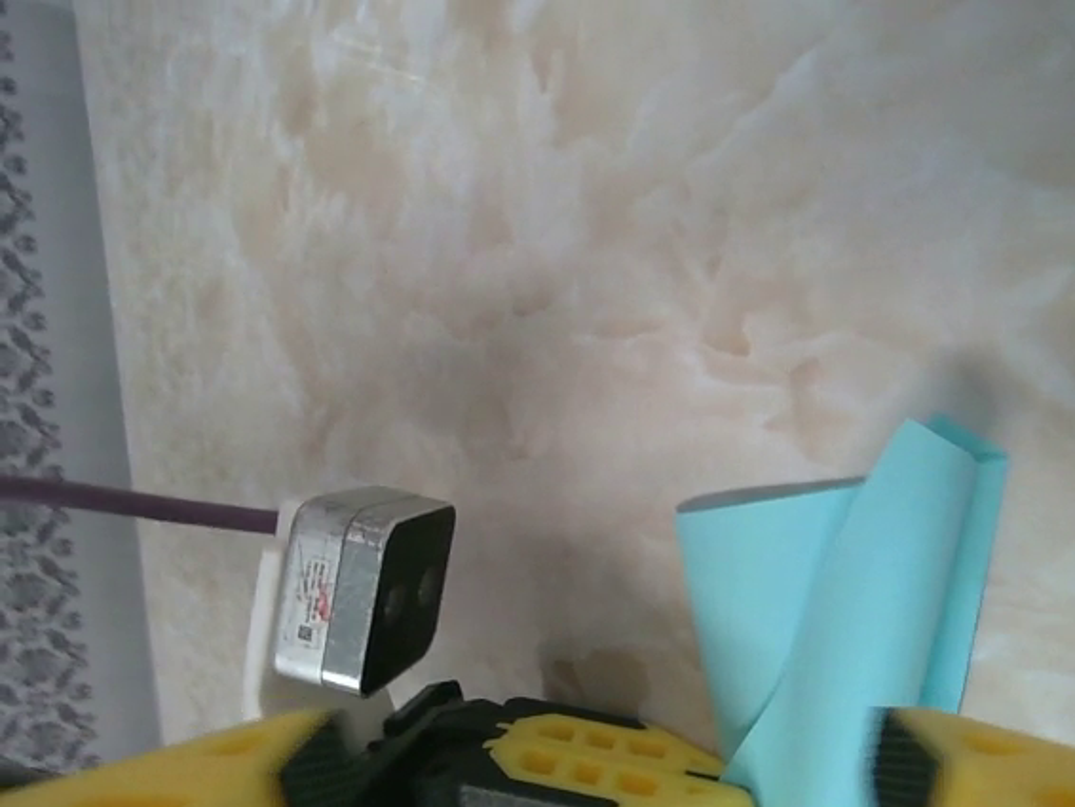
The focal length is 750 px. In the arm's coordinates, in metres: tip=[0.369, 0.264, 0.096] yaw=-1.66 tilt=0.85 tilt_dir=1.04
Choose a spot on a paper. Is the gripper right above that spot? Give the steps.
Paper: at (838, 593)
Where the gripper would land: (889, 610)
Gap right in the image ≈ -0.012 m
Gap up in the image ≈ 0.001 m
Image right, in the arm's axes = (cos(yaw), sin(yaw)) = (cos(-1.66), sin(-1.66)) = (-0.089, -0.996)
Image up, in the arm's axes = (-sin(yaw), cos(yaw)) = (0.996, -0.089)
Move = gap right * image right + gap up * image up = -0.012 * (-0.089, -0.996) + 0.001 * (0.996, -0.089) = (0.002, 0.012) m
Target = tip + move = (0.369, 0.264) + (0.002, 0.012) = (0.371, 0.276) m
Distance to move = sqrt(0.002^2 + 0.012^2) = 0.012 m
Lined up (within 0.02 m)? 0.012 < 0.02, so yes
